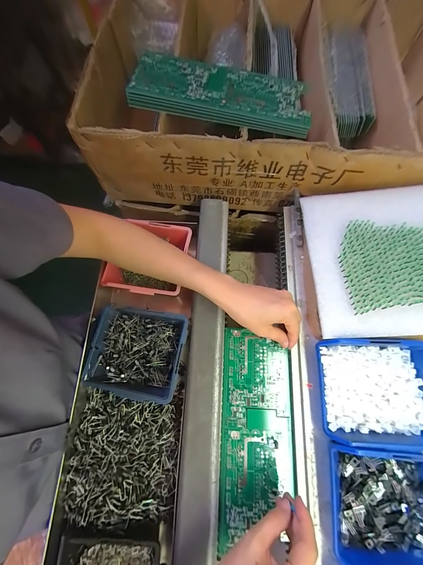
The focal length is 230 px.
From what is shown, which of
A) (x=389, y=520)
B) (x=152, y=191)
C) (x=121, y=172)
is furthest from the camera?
(x=152, y=191)

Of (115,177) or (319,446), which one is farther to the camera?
(115,177)

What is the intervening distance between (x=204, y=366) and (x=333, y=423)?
0.175 meters

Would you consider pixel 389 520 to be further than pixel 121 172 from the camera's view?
No

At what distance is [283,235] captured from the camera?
0.403 metres

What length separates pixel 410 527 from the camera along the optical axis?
0.880 feet

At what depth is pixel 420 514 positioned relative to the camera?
0.884 ft

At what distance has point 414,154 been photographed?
0.325 m

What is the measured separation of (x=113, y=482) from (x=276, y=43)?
2.266 ft

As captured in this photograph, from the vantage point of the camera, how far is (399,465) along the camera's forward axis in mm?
284

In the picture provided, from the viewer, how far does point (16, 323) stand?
0.723ft

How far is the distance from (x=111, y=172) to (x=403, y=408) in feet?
1.783

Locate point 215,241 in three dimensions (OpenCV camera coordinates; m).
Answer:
(0.007, -0.067, 0.383)

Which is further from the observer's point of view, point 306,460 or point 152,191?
point 152,191

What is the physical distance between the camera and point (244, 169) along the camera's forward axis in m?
0.371

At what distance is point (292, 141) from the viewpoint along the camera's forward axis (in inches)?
13.02

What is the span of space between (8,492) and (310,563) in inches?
10.38

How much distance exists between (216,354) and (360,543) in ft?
0.839

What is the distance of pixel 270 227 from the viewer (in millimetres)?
496

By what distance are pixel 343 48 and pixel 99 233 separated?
0.579 m

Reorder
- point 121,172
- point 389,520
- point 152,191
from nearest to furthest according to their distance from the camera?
point 389,520 < point 121,172 < point 152,191

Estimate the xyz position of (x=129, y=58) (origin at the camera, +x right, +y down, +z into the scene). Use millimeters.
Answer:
(-170, -464, 488)

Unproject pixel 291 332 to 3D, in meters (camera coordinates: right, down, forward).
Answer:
(0.104, 0.065, 0.305)
